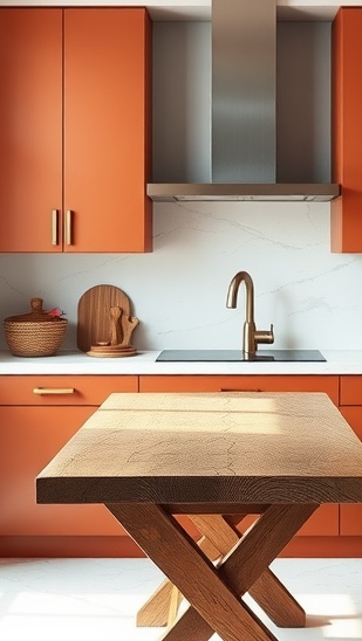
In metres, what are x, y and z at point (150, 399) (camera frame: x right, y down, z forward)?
(-0.11, 0.28, 3.69)

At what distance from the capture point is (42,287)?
503cm

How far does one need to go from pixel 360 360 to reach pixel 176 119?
58.7 inches

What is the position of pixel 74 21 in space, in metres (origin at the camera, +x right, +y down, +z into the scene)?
(-0.48, -1.35, 4.60)

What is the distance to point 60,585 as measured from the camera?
419cm

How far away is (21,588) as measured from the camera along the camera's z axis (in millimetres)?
4152

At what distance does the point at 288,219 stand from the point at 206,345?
73 cm

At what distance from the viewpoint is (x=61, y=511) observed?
4494 millimetres

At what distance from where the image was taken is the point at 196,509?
9.33ft

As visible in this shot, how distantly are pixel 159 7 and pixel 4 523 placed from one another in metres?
2.39

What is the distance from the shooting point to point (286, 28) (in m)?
4.94

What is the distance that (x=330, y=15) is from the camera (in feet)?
15.6

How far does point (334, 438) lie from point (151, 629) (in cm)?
118

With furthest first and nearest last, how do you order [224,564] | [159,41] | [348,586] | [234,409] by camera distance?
1. [159,41]
2. [348,586]
3. [234,409]
4. [224,564]

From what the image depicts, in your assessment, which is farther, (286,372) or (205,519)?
(286,372)

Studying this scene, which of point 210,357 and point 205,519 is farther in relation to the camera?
point 210,357

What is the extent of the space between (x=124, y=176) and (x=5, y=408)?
115 centimetres

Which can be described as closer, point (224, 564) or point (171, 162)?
point (224, 564)

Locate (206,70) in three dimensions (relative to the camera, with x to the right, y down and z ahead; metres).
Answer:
(0.12, -1.21, 4.95)

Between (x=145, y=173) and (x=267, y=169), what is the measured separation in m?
0.55

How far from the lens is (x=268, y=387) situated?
4.42 meters

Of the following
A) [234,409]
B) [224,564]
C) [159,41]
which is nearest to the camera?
[224,564]

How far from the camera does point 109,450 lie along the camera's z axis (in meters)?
2.78
